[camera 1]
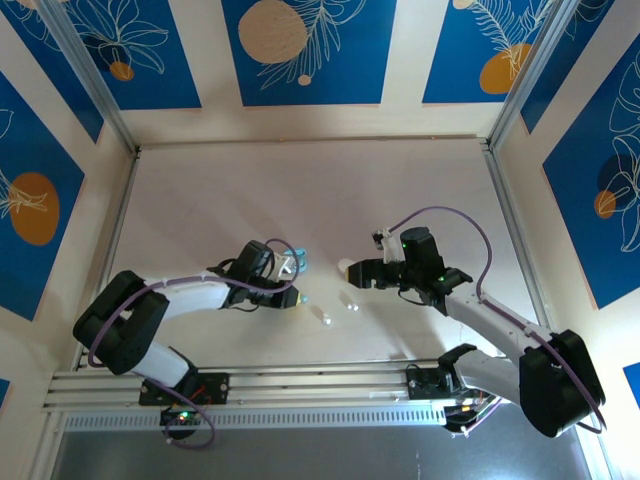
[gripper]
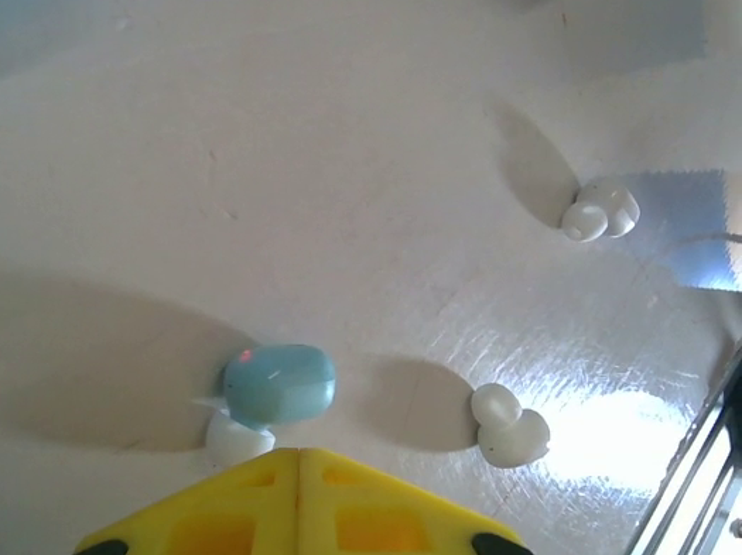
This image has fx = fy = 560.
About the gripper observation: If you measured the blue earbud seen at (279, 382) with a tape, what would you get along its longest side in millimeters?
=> ~21 mm.
